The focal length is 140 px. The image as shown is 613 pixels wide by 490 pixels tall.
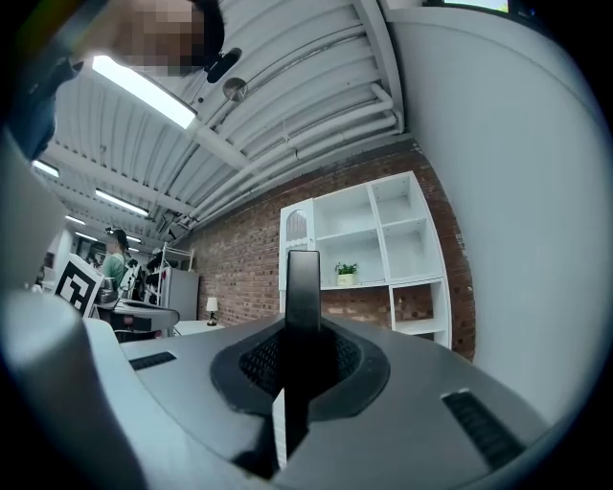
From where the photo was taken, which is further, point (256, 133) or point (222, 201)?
point (222, 201)

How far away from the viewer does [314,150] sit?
126.2 cm

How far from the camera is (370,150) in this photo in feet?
4.171

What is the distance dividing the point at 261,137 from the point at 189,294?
2.605 m

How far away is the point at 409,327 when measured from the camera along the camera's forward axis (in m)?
0.648

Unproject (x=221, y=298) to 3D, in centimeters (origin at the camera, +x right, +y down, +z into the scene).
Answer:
(-118.7, 78.2, 180.0)

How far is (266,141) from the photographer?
1.510 m

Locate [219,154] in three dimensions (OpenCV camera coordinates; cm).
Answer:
(-101.5, -103.9, 140.3)

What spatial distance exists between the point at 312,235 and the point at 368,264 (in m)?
0.441

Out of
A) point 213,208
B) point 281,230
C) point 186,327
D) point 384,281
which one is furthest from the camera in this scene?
point 213,208

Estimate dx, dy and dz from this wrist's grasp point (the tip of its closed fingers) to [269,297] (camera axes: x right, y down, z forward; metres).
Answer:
(-0.366, 0.506, 1.301)

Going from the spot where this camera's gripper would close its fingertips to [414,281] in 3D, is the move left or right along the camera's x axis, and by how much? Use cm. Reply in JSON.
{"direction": "right", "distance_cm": 54.6}

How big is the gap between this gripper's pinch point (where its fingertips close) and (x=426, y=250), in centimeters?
96.6

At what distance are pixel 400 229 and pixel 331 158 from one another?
1105 millimetres

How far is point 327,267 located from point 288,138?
1.219 m

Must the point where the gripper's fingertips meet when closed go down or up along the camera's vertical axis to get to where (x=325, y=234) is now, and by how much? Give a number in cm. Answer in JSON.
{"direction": "up", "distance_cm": 11.4}

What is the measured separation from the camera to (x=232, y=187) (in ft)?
6.132

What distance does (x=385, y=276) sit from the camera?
0.696 metres

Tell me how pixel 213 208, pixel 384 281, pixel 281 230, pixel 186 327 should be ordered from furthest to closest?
pixel 213 208, pixel 186 327, pixel 281 230, pixel 384 281

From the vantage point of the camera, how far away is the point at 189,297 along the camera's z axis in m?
1.949

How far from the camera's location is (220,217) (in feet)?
7.868

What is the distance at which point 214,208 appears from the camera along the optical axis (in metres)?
2.078

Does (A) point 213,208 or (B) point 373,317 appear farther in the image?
(A) point 213,208

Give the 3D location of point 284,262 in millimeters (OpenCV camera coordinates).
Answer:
(-151, 143, 1020)

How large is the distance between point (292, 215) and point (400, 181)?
2.647ft

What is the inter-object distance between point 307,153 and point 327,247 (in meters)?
0.941

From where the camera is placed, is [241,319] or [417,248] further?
[241,319]
